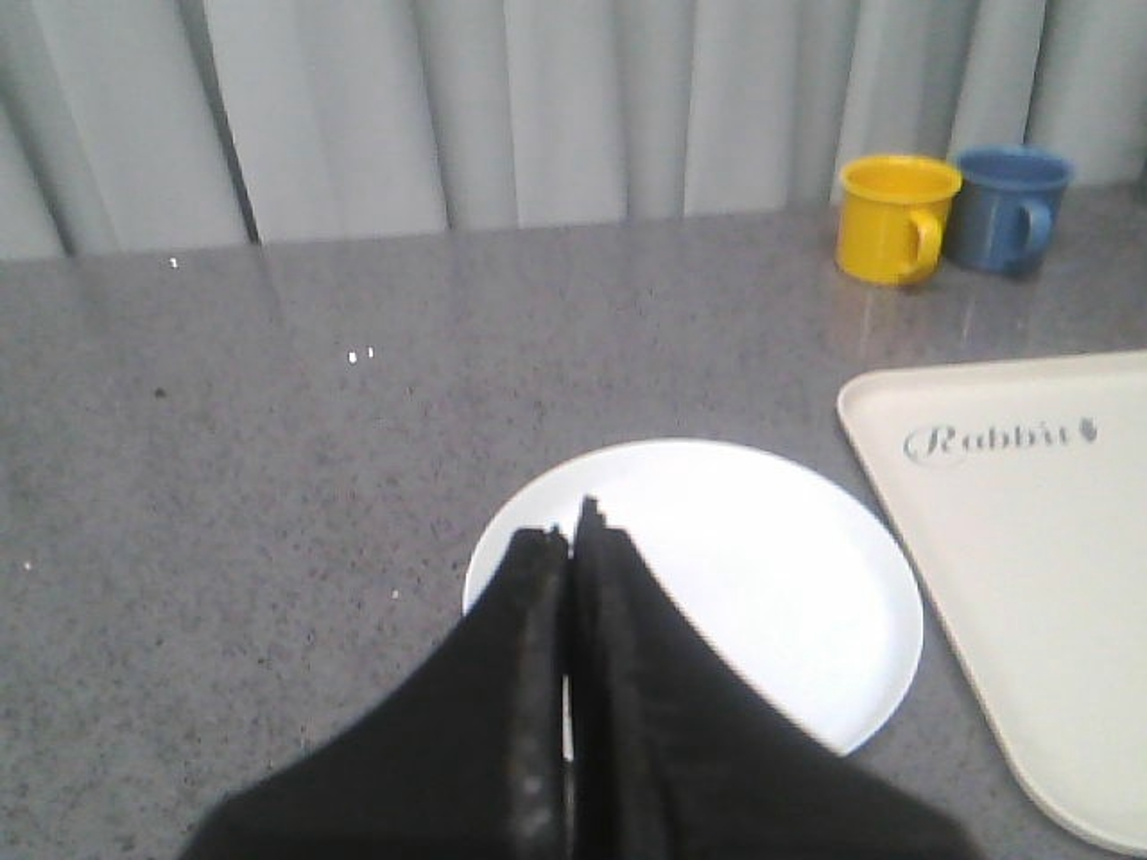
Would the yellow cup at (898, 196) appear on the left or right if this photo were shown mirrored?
left
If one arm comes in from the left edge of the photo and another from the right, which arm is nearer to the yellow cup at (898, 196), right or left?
right
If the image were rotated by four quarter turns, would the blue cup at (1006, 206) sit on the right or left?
right
